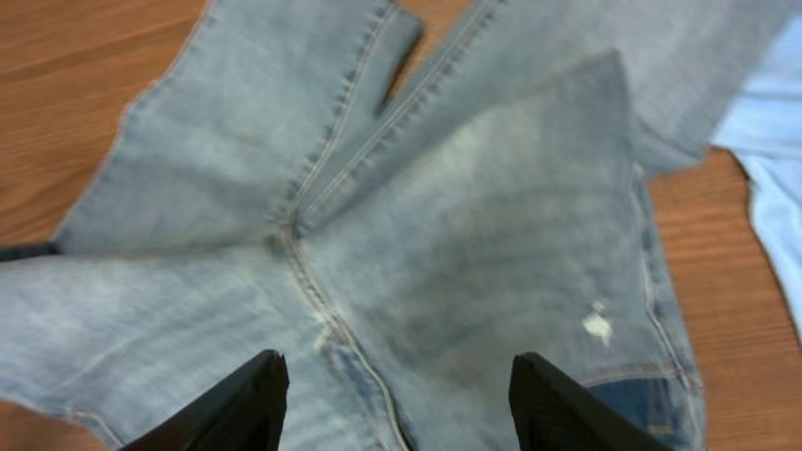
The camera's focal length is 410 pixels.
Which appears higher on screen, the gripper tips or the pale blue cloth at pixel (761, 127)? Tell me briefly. The pale blue cloth at pixel (761, 127) is higher in the picture.
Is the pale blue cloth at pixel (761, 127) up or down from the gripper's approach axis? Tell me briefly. You'd move up.
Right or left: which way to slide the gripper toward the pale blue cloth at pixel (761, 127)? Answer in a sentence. To center on the pale blue cloth at pixel (761, 127), the arm must translate right.
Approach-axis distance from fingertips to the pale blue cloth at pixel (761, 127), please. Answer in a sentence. The approach depth from the fingertips to the pale blue cloth at pixel (761, 127) is about 0.19 meters.
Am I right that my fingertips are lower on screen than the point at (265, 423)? No.
